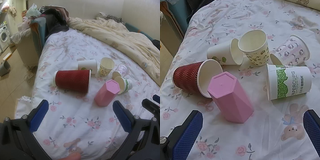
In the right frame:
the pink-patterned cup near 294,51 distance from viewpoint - 27.8cm.
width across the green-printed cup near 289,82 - 5.6cm.
